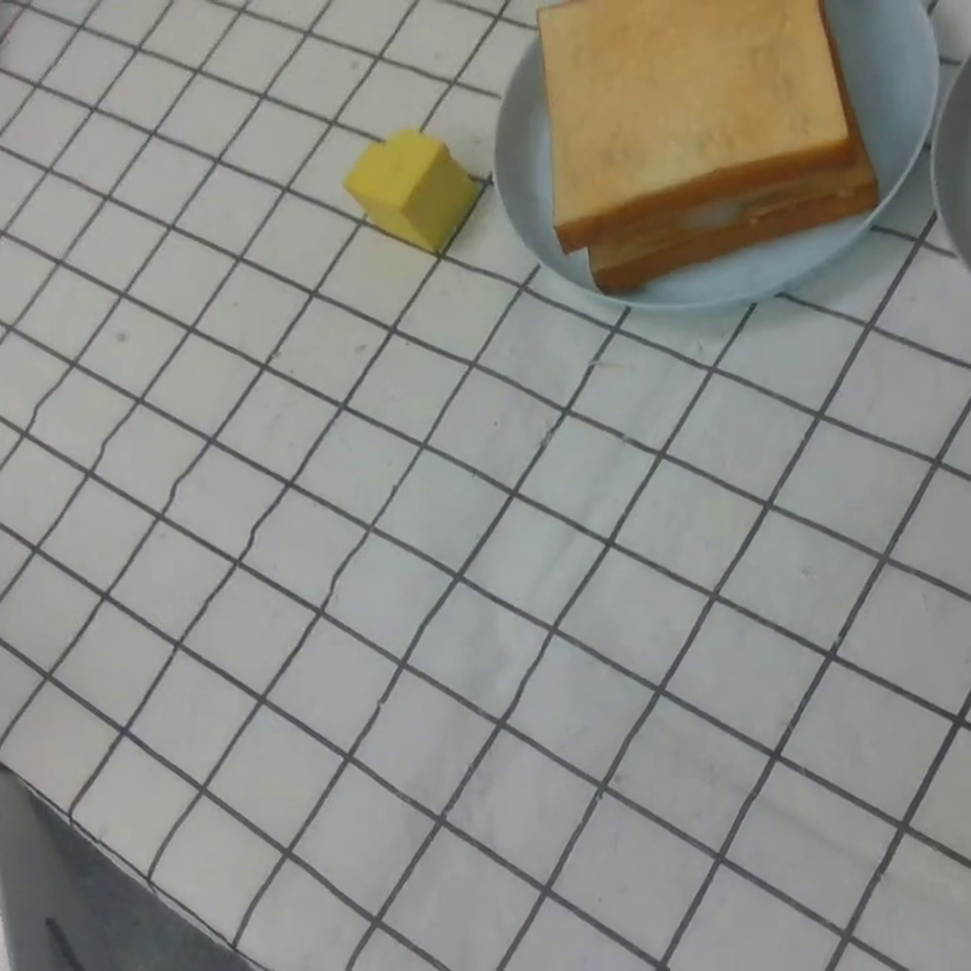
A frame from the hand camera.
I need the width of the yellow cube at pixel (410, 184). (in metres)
0.050 m

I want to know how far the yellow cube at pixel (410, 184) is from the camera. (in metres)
0.515 m

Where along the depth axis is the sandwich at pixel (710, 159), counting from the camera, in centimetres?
46.1 cm

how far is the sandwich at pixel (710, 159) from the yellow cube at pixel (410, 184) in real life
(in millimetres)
134 mm

